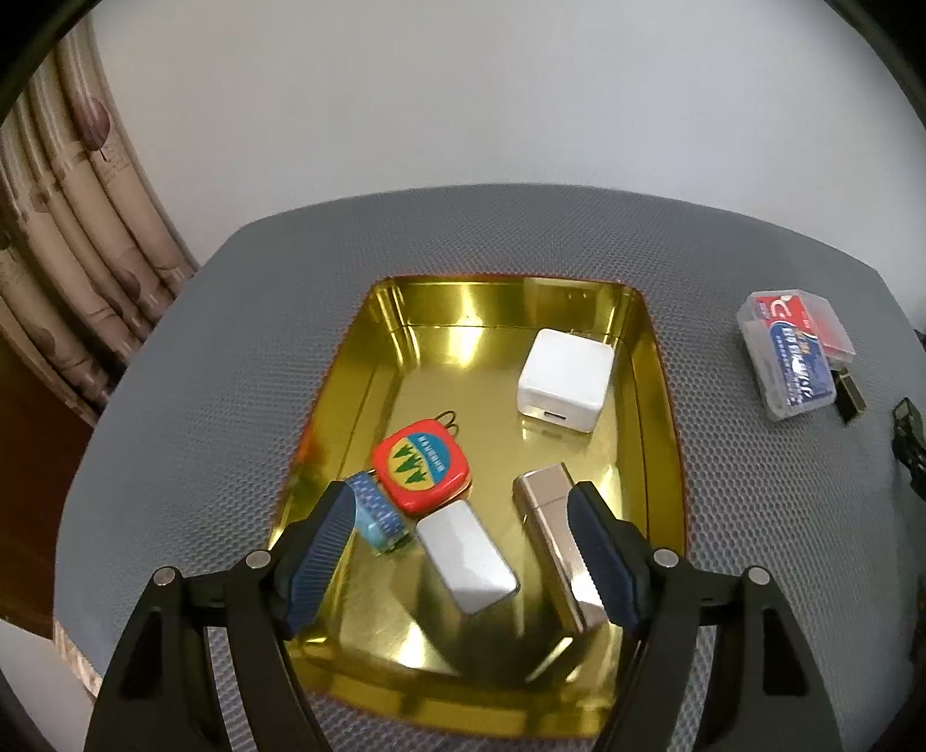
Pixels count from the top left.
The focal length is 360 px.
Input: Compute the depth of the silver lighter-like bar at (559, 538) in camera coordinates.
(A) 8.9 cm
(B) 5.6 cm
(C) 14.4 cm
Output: C
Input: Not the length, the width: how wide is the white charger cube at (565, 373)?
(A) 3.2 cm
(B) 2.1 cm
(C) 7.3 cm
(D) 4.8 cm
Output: D
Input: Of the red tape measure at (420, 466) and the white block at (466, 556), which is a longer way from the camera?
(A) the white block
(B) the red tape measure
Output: B
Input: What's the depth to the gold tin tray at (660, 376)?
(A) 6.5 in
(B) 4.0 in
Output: A
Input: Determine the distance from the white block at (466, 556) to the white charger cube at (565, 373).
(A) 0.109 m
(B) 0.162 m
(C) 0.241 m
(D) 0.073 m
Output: A
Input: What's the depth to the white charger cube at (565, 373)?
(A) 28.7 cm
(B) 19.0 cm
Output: B
